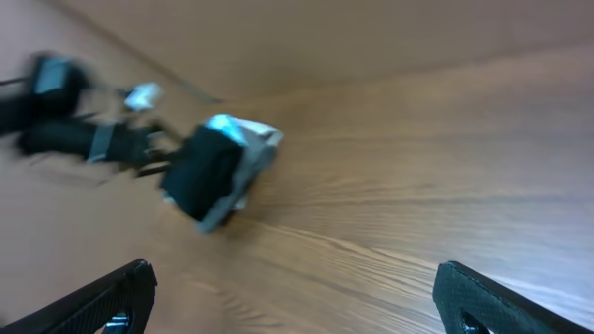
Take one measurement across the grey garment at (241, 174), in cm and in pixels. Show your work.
Physical span ≈ 24.6 cm
Edge pixels: (218, 225), (259, 136)
Apparent span = √((259 - 218)² + (225 - 136)²) = 98 px
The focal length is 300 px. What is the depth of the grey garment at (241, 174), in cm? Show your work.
Depth = focal length · physical span / apparent span = 300 · 24.6 / 98 = 75.3 cm
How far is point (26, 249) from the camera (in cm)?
75.3
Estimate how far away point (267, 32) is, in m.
0.65
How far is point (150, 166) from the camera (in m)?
0.50
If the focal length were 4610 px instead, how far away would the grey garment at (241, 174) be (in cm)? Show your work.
Depth = focal length · physical span / apparent span = 4610 · 24.6 / 98 = 1157.2 cm
